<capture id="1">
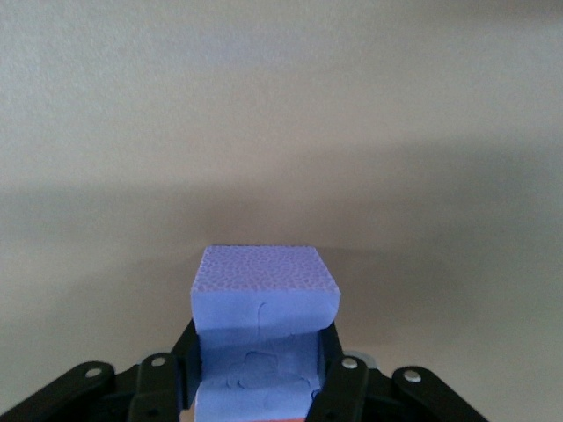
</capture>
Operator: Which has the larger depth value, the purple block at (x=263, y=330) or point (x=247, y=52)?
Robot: Looks like point (x=247, y=52).
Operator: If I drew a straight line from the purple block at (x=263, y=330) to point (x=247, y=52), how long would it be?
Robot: Looks like 12.3 cm.
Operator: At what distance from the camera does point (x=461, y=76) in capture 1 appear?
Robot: 16.7 cm, roughly.
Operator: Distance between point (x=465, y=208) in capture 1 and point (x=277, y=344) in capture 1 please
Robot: Close to 12.8 cm.
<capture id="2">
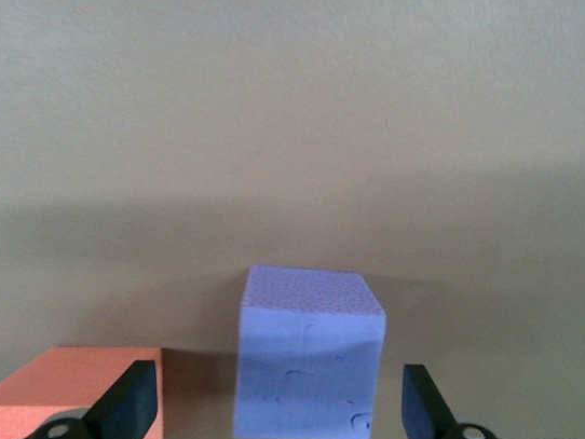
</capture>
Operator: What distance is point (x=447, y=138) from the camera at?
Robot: It's roughly 20.4 cm from the lens.
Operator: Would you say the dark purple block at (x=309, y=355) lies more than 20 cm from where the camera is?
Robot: nope
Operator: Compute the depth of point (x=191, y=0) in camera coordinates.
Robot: Estimated at 18.7 cm.
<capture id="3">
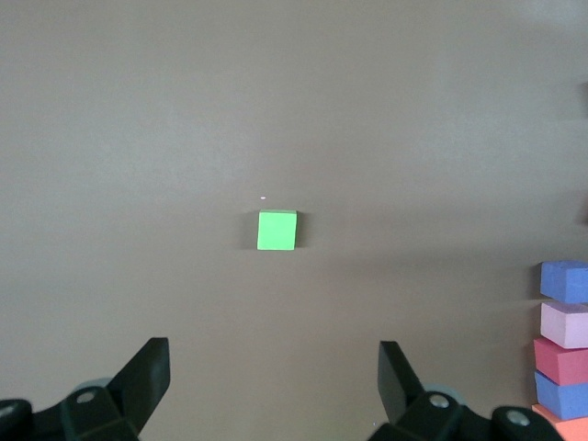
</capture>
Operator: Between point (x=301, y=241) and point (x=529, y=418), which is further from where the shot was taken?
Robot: Point (x=301, y=241) is further away.
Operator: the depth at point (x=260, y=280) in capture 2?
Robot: Roughly 19.5 cm from the viewpoint.
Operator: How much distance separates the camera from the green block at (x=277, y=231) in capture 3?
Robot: Maybe 56.9 cm.
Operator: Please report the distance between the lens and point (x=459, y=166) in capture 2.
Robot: It's roughly 20.7 cm from the lens.
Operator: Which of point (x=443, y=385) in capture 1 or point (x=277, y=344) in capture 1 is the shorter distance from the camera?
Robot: Looks like point (x=443, y=385) in capture 1.
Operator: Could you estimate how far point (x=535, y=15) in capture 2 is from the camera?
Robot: Roughly 18.9 cm.
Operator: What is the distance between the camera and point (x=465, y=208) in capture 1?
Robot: The depth is 18.7 cm.
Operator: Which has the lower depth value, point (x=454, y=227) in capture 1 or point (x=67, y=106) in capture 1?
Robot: Going with point (x=67, y=106) in capture 1.
